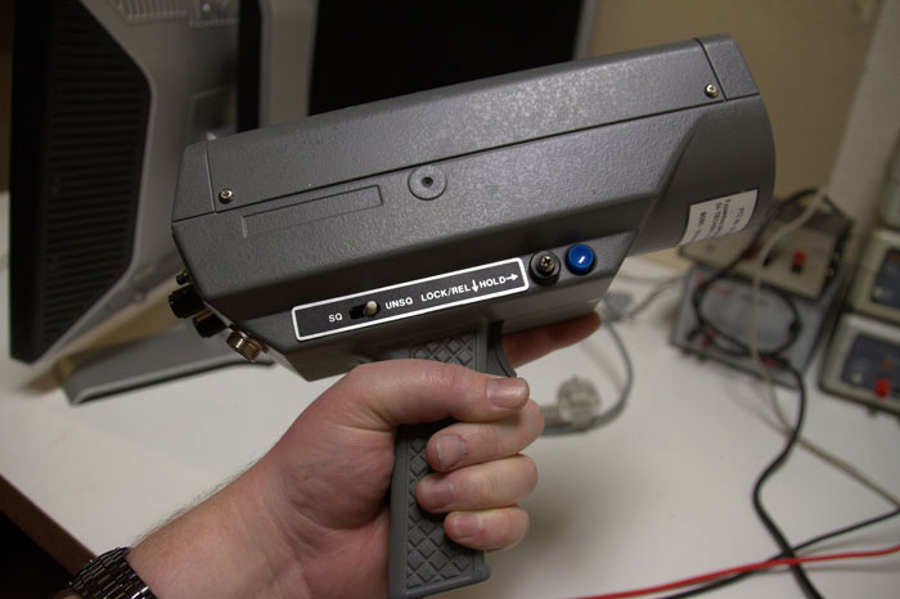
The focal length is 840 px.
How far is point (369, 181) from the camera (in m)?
0.325
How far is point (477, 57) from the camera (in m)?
0.509
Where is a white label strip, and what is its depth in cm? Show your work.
Position in the image: (409, 300)
Opposite edges: (293, 325), (525, 274)
Apparent size = √((525 − 293)² + (325 − 274)²) = 238 px
Real size ≈ 9.3 cm
Distance = focal length × real size / apparent size = 840 × 9.3 / 238 = 32.8 cm
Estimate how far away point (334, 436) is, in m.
0.342
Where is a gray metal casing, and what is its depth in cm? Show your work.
Position in the image: (491, 196)
Opposite edges: (188, 262), (764, 118)
Apparent size = √((764 − 188)² + (262 − 118)²) = 594 px
Real size ≈ 23.1 cm
Distance = focal length × real size / apparent size = 840 × 23.1 / 594 = 32.7 cm
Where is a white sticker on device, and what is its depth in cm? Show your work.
Position in the image: (719, 216)
Opposite edges: (679, 242), (757, 193)
Apparent size = √((757 − 679)² + (242 − 193)²) = 92 px
Real size ≈ 3.8 cm
Distance = focal length × real size / apparent size = 840 × 3.8 / 92 = 34.7 cm
